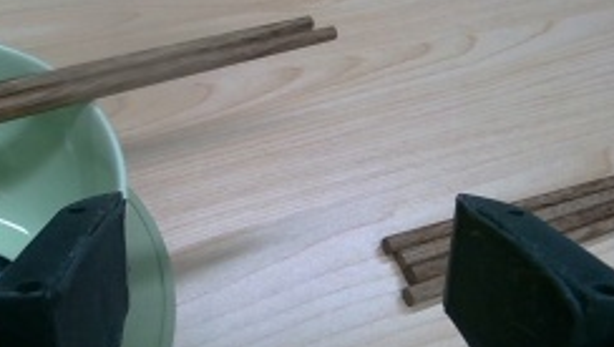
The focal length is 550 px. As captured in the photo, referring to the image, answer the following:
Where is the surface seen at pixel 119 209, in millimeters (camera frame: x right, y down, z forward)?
(-32, 6, 90)

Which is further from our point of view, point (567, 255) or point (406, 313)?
point (406, 313)

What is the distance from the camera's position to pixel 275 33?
179 millimetres

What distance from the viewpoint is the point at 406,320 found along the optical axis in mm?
210

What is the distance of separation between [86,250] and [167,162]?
15.8 cm

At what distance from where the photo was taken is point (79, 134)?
154mm

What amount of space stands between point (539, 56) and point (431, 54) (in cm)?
7.0

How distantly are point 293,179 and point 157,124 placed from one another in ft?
0.217

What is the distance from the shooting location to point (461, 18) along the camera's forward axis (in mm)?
352

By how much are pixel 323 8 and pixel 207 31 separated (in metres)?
0.074

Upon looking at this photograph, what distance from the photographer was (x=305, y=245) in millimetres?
221

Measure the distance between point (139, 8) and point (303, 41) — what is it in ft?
0.487

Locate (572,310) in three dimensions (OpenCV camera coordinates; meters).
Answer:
(0.033, 0.017, 0.072)

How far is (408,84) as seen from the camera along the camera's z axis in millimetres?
300

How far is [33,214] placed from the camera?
0.582 ft

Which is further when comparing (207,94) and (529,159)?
(529,159)

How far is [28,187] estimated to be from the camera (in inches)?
6.91

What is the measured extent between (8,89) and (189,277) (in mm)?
94

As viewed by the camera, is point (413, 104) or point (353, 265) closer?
point (353, 265)

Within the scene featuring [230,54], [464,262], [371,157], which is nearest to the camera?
[464,262]

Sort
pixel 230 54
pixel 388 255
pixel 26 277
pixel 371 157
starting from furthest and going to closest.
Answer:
pixel 371 157, pixel 388 255, pixel 230 54, pixel 26 277

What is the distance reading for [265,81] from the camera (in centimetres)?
27.6

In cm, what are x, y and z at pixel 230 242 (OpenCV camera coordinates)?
(-3.1, 2.7, 21.3)
